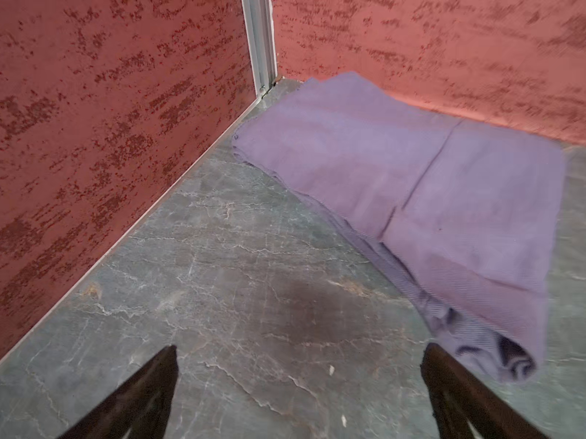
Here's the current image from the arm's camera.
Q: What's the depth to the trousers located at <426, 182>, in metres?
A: 0.285 m, roughly.
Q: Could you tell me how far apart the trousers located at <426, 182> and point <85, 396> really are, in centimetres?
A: Somewhere around 36.3 cm.
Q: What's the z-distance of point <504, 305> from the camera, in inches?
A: The depth is 7.0 in.
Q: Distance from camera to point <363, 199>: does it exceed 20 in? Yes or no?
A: no
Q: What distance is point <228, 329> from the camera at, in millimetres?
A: It's about 208 mm away.
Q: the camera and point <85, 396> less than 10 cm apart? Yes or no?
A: no
